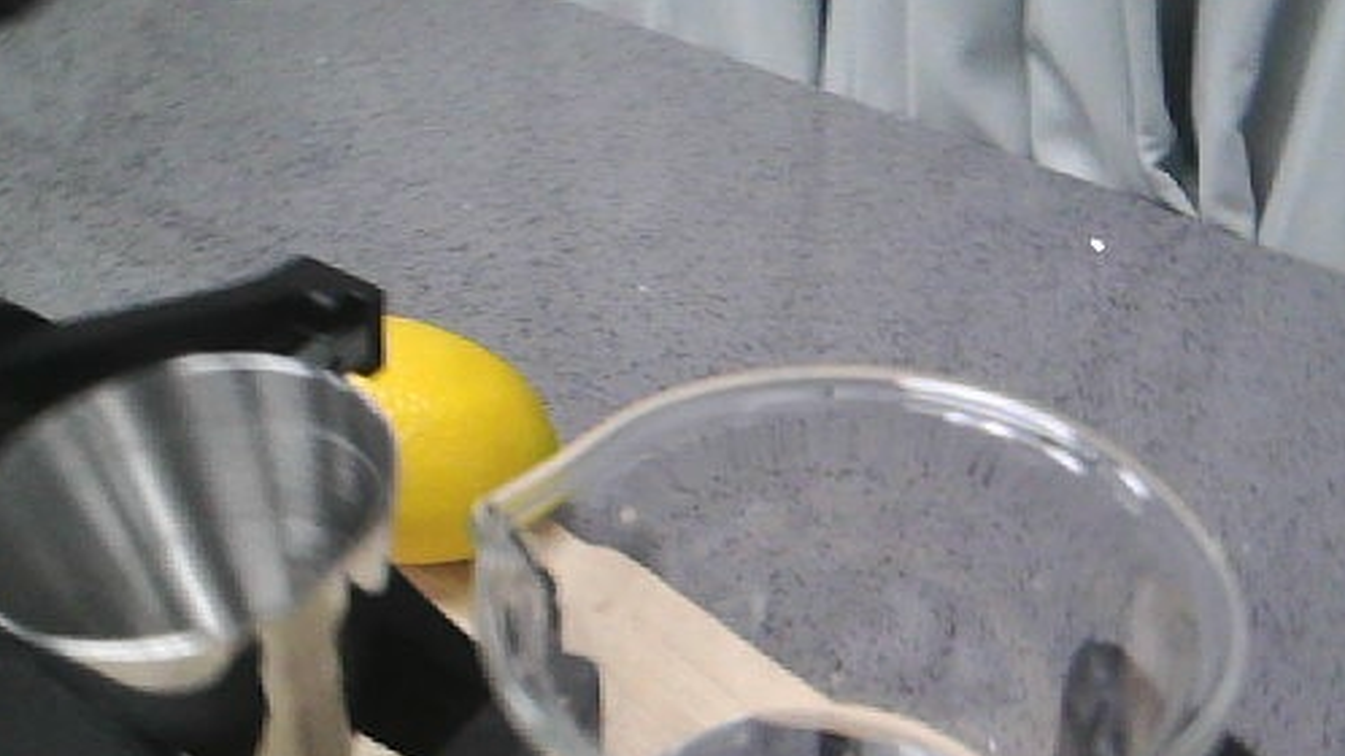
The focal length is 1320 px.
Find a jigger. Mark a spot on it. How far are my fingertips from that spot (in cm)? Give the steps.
Where the fingertips would meet: pixel (852, 748), depth ≈ 11.7 cm
Jigger: pixel (182, 525), depth ≈ 17.1 cm
Ahead = object depth - fingertip depth = 17.1 - 11.7 = 5.4 cm
Right of the fingertips ≈ -8.6 cm
Down from the fingertips ≈ -1.4 cm
Straight-line distance = sqrt(ahead^2 + right^2 + down^2) = sqrt(5.4^2 + (-8.6)^2 + (-1.4)^2) = 10.3 cm
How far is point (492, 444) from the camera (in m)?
0.334
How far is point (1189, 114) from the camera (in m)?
0.569
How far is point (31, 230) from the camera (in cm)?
51.5
